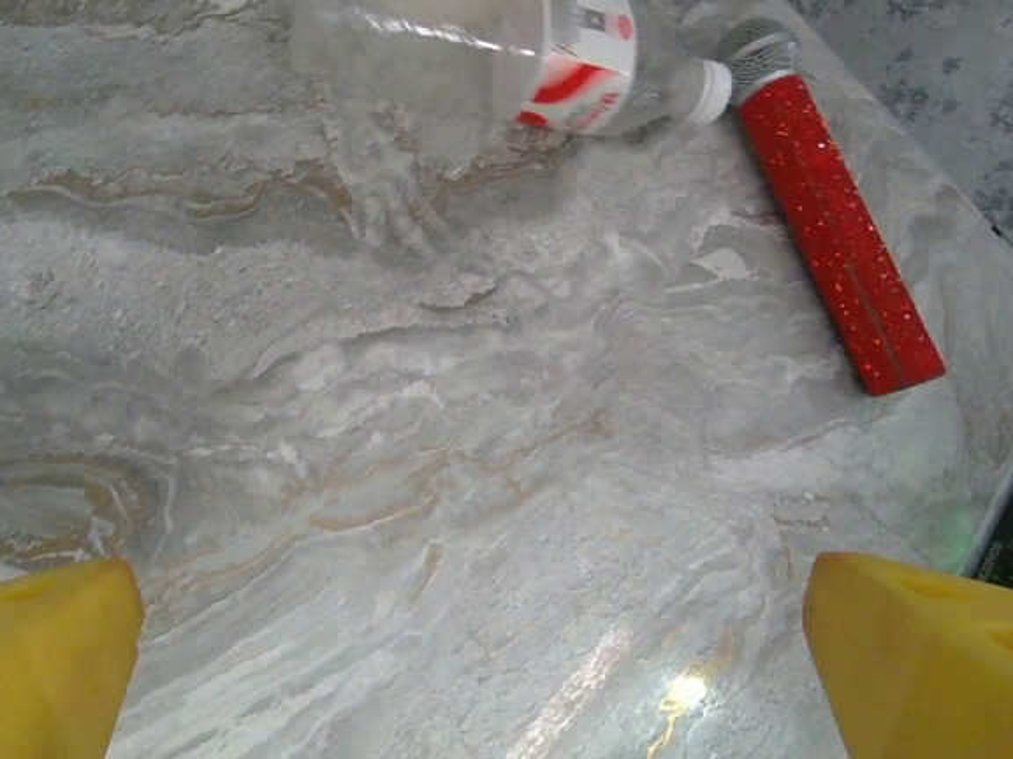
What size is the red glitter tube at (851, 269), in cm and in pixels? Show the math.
Real size ≈ 18.3 cm
Endpoints: (762, 87), (908, 385)
Size in the image = √((908 − 762)² + (385 − 87)²) = 332 px
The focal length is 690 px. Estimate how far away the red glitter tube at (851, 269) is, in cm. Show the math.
Depth = focal length × real size / size in the image = 690 × 18.3 / 332 = 38.0 cm
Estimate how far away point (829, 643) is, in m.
0.088
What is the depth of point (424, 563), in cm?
27.1
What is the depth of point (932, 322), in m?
0.427
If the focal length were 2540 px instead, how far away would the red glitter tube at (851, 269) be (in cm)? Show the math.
Depth = focal length × real size / size in the image = 2540 × 18.3 / 332 = 140.0 cm
